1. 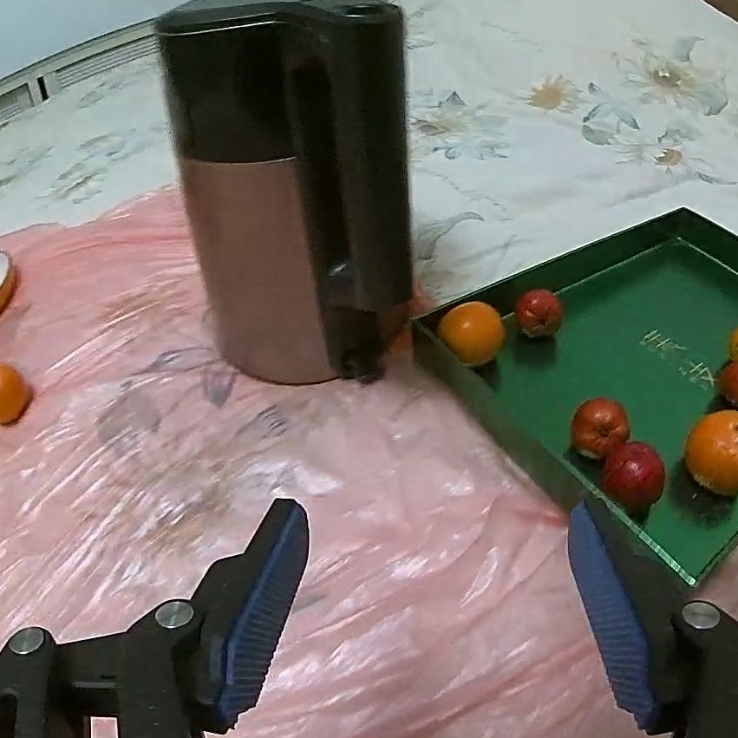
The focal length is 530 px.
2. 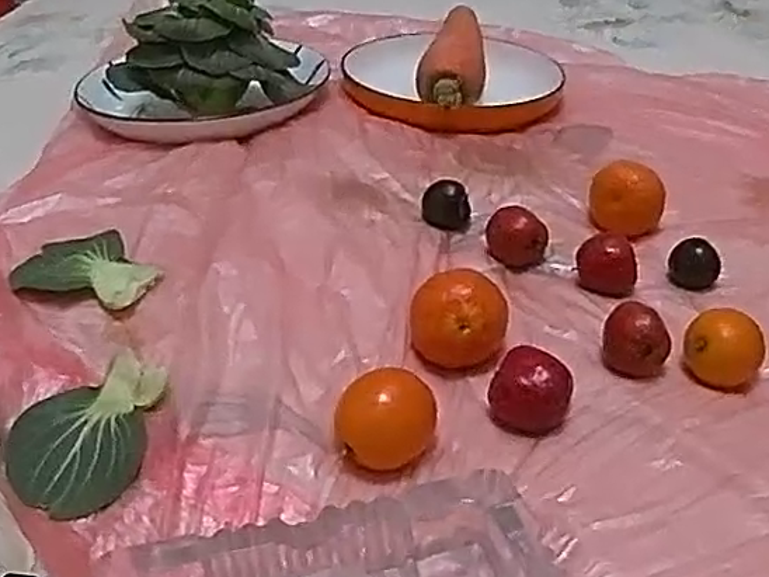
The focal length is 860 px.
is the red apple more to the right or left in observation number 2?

right

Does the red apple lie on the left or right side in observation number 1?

right

